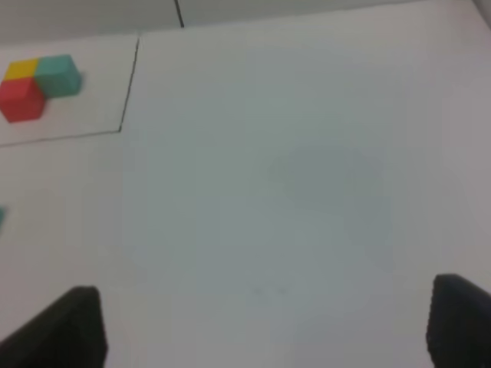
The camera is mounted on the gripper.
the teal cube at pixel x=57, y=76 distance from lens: 22.2 in
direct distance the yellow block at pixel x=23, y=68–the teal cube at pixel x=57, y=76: 1.9 in
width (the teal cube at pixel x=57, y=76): 2.2 in
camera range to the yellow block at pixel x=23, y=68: 22.6 in
